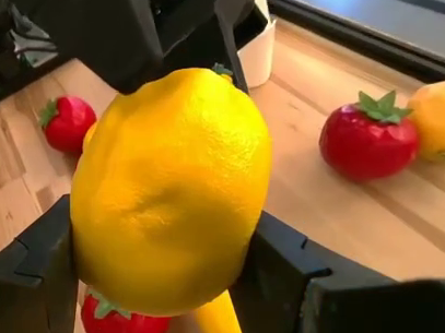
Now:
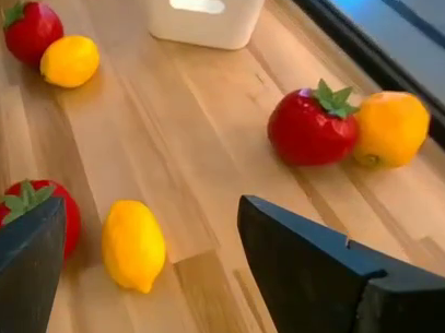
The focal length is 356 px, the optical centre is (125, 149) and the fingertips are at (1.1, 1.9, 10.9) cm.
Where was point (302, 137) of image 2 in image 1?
[361, 152]
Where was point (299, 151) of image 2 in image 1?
[362, 166]
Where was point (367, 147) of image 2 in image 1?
[435, 144]
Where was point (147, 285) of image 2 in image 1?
out of view
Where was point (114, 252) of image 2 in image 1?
[215, 325]
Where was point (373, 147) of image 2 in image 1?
[441, 143]
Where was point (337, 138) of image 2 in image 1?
[398, 143]
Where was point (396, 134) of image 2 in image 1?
out of view
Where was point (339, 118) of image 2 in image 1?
[393, 124]
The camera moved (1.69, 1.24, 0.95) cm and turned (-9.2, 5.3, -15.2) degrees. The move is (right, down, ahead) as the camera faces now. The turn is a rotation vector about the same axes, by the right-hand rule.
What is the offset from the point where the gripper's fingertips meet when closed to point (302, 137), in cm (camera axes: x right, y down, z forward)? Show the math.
Same point in image 1: (361, 152)
Lens distortion: small, but the shift is too small to rely on once the turn is undone
Estimated depth ≈ 28.7 cm
Right of the camera = (x − centre x) × depth ÷ focal length = (302 − 125) × 28.7 ÷ 356 = 14.3 cm
Down from the camera = (y − centre y) × depth ÷ focal length = (137 − 149) × 28.7 ÷ 356 = -1.0 cm
From the fingertips = (right, down, depth) − fingertips = (14.3, -1.0, 28.7) − (1.1, 1.9, 10.9) = (13.2, -2.9, 17.8) cm
Would closing now pinch that exact spot? no
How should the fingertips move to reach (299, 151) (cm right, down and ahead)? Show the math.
Same point in image 1: (362, 166)
Lens distortion: small, but the shift is too small to rely on once the turn is undone
Estimated depth ≈ 29.5 cm
Right of the camera = (x − centre x) × depth ÷ focal length = (299 − 125) × 29.5 ÷ 356 = 14.4 cm
Down from the camera = (y − centre y) × depth ÷ focal length = (151 − 149) × 29.5 ÷ 356 = 0.2 cm
From the fingertips = (right, down, depth) − fingertips = (14.4, 0.2, 29.5) − (1.1, 1.9, 10.9) = (13.3, -1.7, 18.6) cm
Would closing now pinch that exact spot? no
